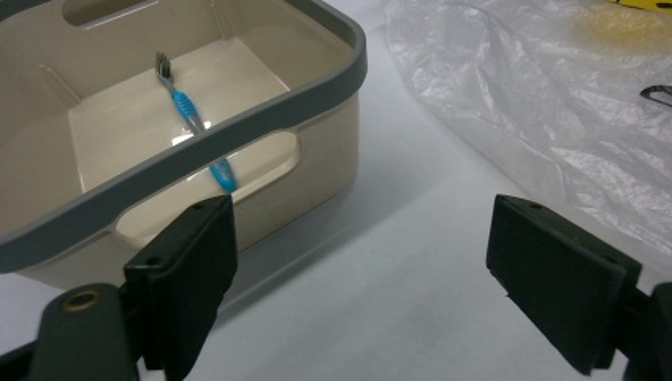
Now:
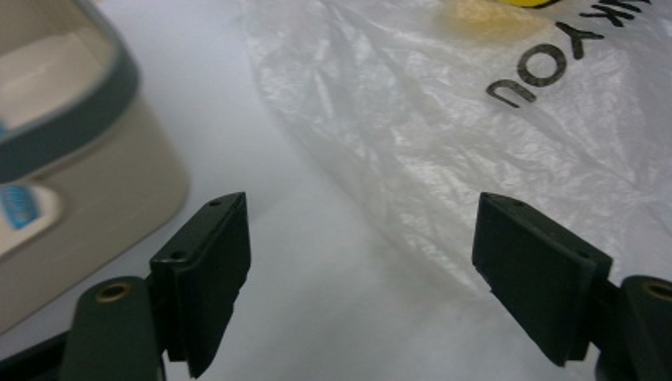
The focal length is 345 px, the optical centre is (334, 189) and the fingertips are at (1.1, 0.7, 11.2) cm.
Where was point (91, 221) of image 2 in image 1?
[303, 178]
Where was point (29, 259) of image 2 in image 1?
[261, 201]
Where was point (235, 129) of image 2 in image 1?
[393, 119]
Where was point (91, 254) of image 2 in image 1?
[288, 209]
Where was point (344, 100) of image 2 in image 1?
[500, 98]
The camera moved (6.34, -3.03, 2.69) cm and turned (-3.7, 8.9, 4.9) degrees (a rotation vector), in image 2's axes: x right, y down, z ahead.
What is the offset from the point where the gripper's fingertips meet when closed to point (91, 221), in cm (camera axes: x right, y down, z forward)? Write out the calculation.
In image 1: (303, 178)
Lens distortion: small
Corrected for the turn = (303, 178) rotated by (3.7, -8.9, -4.9) degrees = (246, 160)
Parallax in x = 246 - 91 = 155 px
Pixels from centre = 246 - 334 = -88 px
Depth = (focal length * move right - pixels from centre * move ahead) / parallax = (345 * 6.34 - (-88) * 2.69) / 155 = (2187.3 - (-236.72)) / 155 = 2424.02 / 155 = 15.6 cm
Right of the camera = (x - centre x) * depth / focal length = (91 - 334) * 15.6 / 345 = -11.0 cm
Down from the camera = (y - centre y) * depth / focal length = (221 - 189) * 15.6 / 345 = 1.4 cm
Offset = (right, down, depth) - fingertips = (-11.0, 1.4, 15.6) - (1.1, 0.7, 11.2) = (-12.1, 0.7, 4.4) cm
Between the fingers? no
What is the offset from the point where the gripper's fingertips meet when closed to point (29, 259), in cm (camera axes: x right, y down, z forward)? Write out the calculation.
In image 1: (261, 201)
Lens distortion: small
Corrected for the turn = (261, 201) rotated by (3.7, -8.9, -4.9) degrees = (203, 188)
Parallax in x = 203 - 29 = 174 px
Pixels from centre = 203 - 334 = -131 px
Depth = (focal length * move right - pixels from centre * move ahead) / parallax = (345 * 6.34 - (-131) * 2.69) / 174 = (2187.3 - (-352.39)) / 174 = 2539.69 / 174 = 14.6 cm
Right of the camera: about -13.1 cm
Down from the camera: about 3.0 cm
Offset = (right, down, depth) - fingertips = (-13.1, 3.0, 14.6) - (1.1, 0.7, 11.2) = (-14.2, 2.3, 3.4) cm
Between the fingers? no
